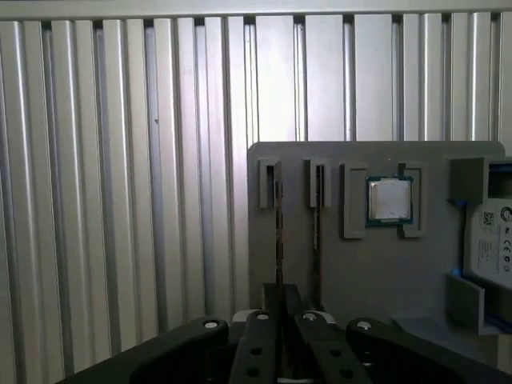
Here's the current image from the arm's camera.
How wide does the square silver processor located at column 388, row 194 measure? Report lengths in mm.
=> Just about 32 millimetres.
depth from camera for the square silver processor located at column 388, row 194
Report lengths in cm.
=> 24 centimetres or so.
